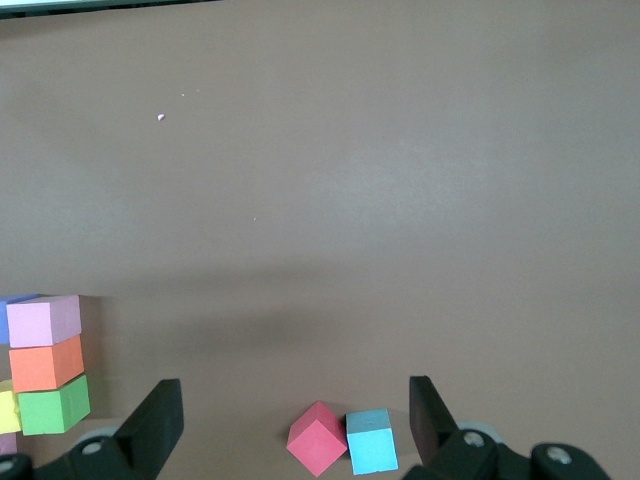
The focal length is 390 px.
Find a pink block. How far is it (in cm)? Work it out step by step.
Position in the image: (316, 442)
Endpoints: (297, 458), (337, 419)
Size in pixels = sqrt((337 - 297)^2 + (458 - 419)^2) = 56 px
Real size ≈ 7.5 cm
Depth = focal length * real size / size in pixels = 390 * 7.5 / 56 = 52.2 cm
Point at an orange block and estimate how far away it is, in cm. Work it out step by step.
Position in the image: (41, 367)
Endpoints: (43, 347), (52, 389)
Size in pixels = sqrt((52 - 43)^2 + (389 - 347)^2) = 43 px
Real size ≈ 5.9 cm
Depth = focal length * real size / size in pixels = 390 * 5.9 / 43 = 53.5 cm
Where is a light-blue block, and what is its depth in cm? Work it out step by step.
Position in the image: (370, 435)
Endpoints: (349, 445), (392, 438)
Size in pixels = sqrt((392 - 349)^2 + (445 - 438)^2) = 44 px
Real size ≈ 6.0 cm
Depth = focal length * real size / size in pixels = 390 * 6.0 / 44 = 53.2 cm
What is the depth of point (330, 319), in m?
0.57
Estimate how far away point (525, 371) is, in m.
0.56
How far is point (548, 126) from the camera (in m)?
0.54
